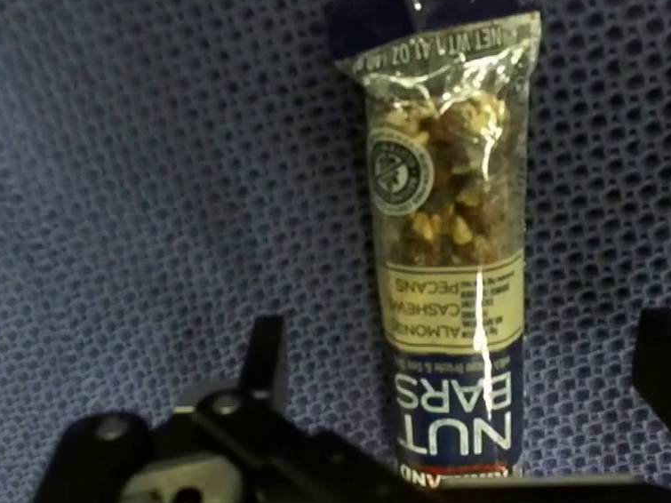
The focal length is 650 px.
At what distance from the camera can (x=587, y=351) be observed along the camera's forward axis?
173mm

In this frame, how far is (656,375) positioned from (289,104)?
10.5cm

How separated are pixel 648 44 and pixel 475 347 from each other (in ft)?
0.256

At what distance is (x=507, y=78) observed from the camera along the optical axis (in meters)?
0.141

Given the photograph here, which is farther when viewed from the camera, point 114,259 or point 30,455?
point 30,455

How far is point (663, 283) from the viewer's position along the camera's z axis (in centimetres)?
16.2

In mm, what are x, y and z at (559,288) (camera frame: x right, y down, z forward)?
(58, 10, 167)

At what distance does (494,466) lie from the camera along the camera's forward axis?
171 mm

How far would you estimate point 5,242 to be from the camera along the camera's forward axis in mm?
190

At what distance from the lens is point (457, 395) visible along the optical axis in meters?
0.163

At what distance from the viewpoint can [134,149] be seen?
0.172 m

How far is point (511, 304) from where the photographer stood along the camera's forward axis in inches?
6.12

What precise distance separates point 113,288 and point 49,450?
0.071 metres

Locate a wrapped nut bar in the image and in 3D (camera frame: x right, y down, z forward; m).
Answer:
(452, 202), at (0.026, -0.011, 0.146)

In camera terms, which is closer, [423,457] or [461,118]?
[461,118]

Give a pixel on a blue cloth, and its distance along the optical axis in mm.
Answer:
(30, 175), 180 mm

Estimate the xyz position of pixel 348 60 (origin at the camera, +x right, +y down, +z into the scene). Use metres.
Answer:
(0.003, -0.043, 0.146)

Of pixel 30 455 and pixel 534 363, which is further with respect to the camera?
pixel 30 455

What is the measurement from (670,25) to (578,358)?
0.085 meters
